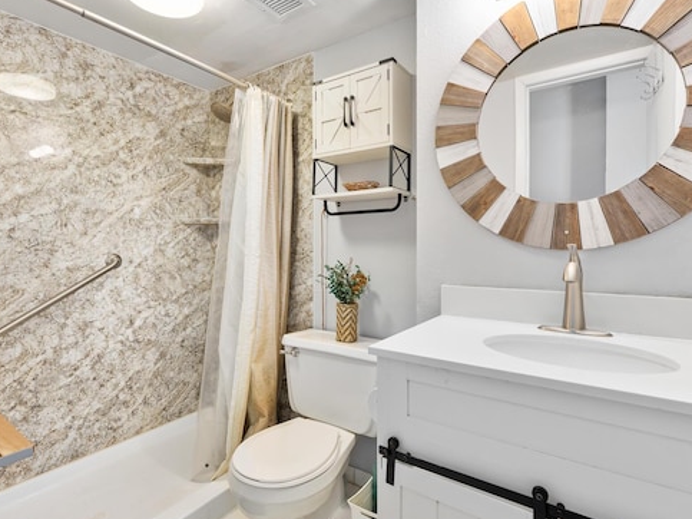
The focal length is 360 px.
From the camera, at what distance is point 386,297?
5.62ft

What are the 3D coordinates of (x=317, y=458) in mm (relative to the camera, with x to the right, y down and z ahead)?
(-107, 705, 1315)

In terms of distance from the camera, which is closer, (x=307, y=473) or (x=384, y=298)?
(x=307, y=473)

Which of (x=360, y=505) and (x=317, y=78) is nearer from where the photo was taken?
(x=360, y=505)

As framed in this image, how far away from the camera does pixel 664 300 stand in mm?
1007

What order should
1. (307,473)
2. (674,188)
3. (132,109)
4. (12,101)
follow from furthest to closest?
1. (132,109)
2. (12,101)
3. (307,473)
4. (674,188)

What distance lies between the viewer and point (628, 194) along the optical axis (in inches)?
41.7

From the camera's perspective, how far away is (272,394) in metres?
1.82

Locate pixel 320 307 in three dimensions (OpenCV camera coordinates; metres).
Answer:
(-0.14, 0.25, 1.89)

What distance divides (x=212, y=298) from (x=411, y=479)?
1201 mm

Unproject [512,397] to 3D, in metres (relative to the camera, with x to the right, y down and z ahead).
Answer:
(0.32, 0.27, 0.73)

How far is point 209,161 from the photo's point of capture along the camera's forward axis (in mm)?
2125

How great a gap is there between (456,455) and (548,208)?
77 cm

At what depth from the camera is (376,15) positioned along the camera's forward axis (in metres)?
1.61

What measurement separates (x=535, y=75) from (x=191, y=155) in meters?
1.91

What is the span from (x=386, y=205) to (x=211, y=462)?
1.43m

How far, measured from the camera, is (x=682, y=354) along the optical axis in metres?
0.87

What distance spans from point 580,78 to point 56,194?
217cm

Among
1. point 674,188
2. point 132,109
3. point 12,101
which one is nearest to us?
point 674,188

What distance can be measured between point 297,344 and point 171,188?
1266 mm

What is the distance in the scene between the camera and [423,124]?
53.6 inches

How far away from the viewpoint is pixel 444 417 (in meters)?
0.81

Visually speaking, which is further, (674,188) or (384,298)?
(384,298)
